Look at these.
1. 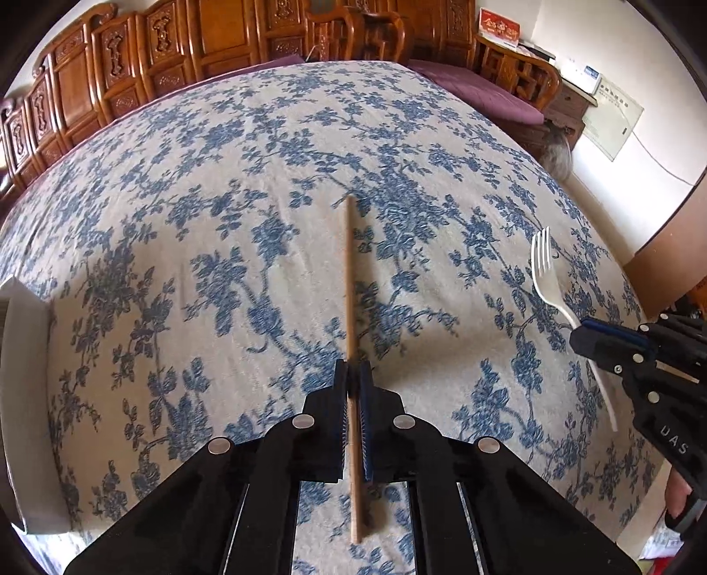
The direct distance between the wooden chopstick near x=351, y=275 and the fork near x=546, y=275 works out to 12.3 cm.
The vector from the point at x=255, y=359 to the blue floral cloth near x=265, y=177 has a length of 14.5 cm.
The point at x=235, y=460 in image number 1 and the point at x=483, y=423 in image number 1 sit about 11.9 cm from each other.
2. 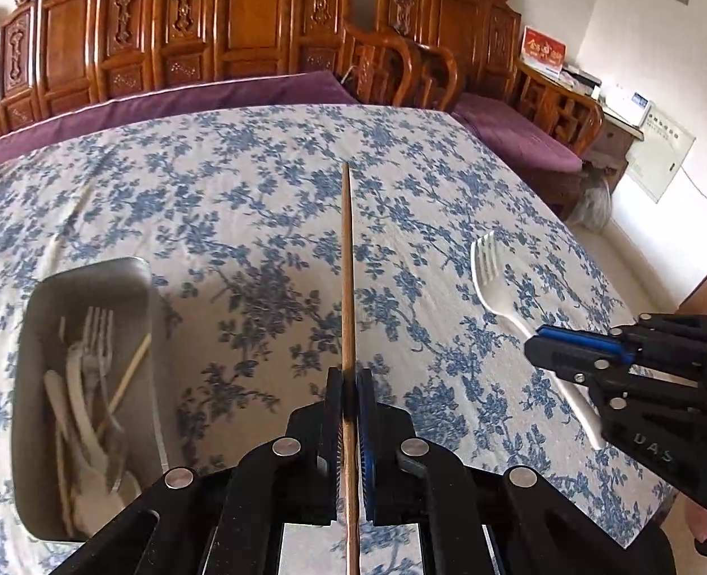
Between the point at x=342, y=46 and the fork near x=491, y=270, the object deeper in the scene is the point at x=342, y=46.
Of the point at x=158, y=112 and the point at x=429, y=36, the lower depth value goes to the point at x=158, y=112.
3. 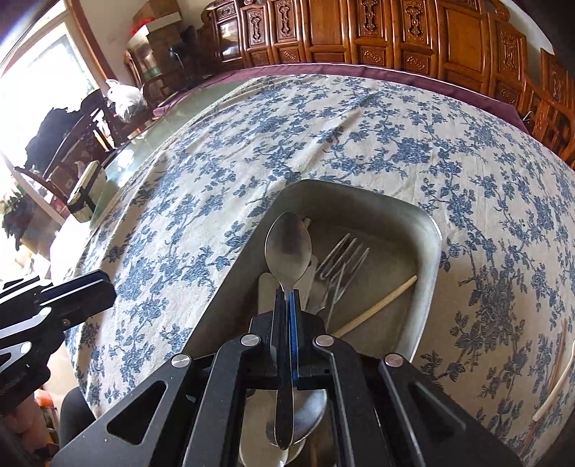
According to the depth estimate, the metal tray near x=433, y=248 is 12.5 cm from the camera.
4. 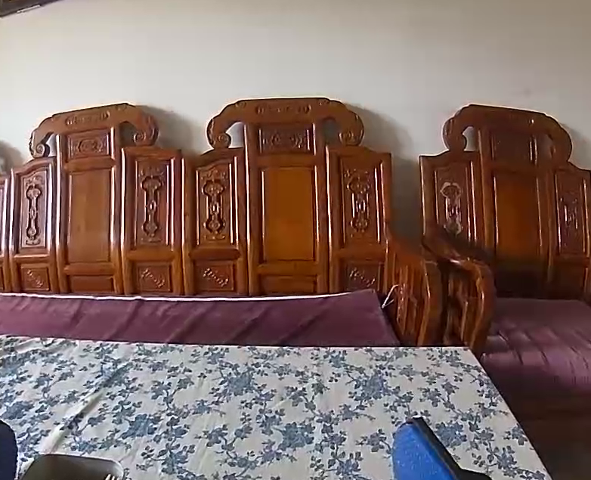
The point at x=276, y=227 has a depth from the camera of 153.7 cm.
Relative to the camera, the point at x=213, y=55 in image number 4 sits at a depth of 153.6 cm.
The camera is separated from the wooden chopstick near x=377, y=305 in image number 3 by 15.1 cm.
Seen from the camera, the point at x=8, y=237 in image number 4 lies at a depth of 156.3 cm.
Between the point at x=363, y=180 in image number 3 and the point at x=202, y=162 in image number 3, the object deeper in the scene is the point at x=202, y=162 in image number 3.
